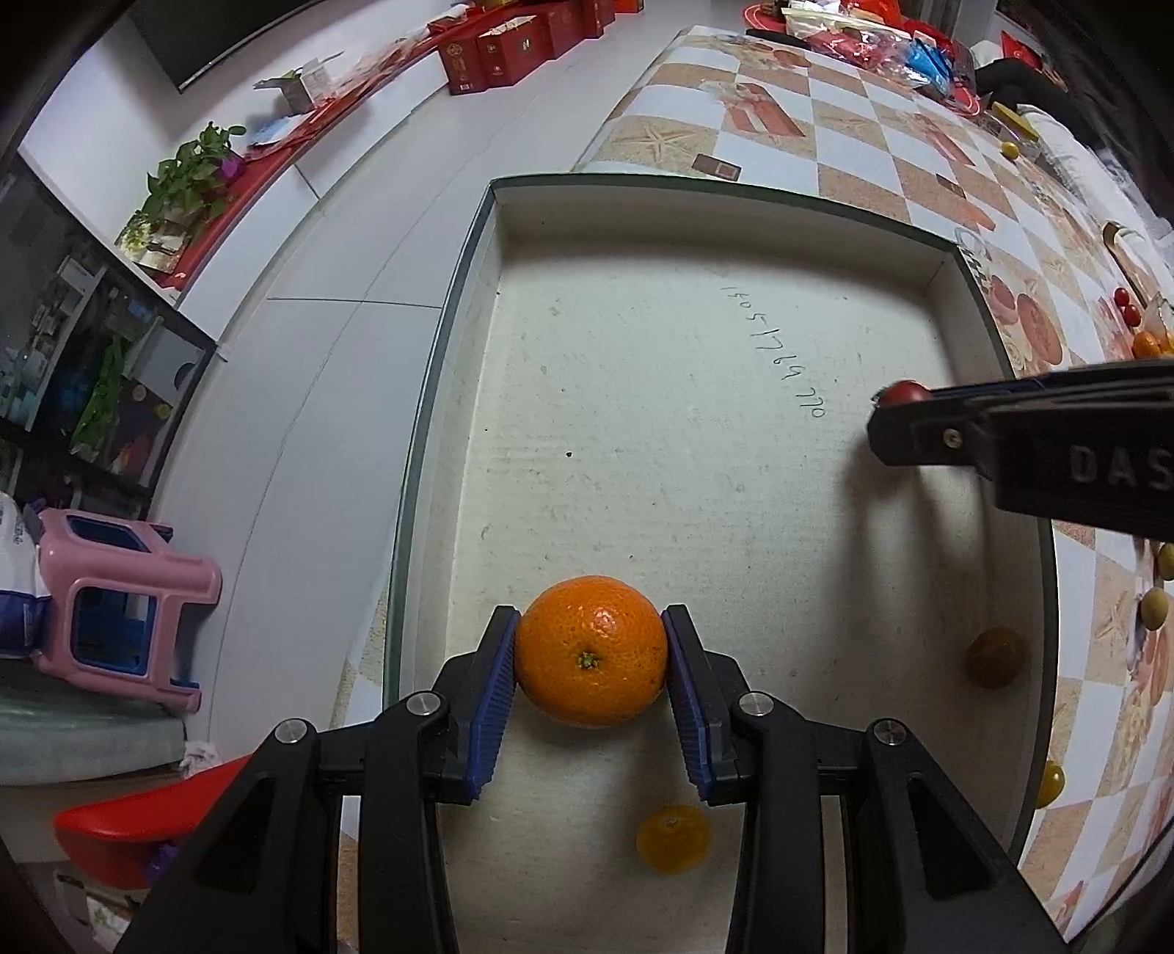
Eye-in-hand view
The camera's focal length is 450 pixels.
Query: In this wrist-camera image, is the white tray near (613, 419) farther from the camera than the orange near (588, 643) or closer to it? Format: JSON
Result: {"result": "farther"}
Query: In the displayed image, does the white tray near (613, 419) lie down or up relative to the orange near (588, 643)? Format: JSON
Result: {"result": "up"}
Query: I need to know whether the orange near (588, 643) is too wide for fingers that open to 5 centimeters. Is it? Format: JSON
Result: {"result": false}
